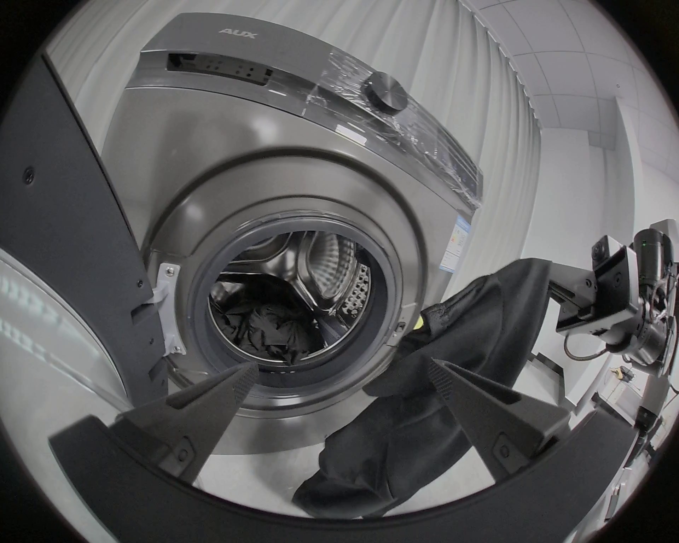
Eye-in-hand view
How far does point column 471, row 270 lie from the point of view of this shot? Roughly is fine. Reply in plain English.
The depth is 46 in.

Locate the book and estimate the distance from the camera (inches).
I don't see a book.

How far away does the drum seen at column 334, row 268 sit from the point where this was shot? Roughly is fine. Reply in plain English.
The camera is 24 in from the drum seen at column 334, row 268.

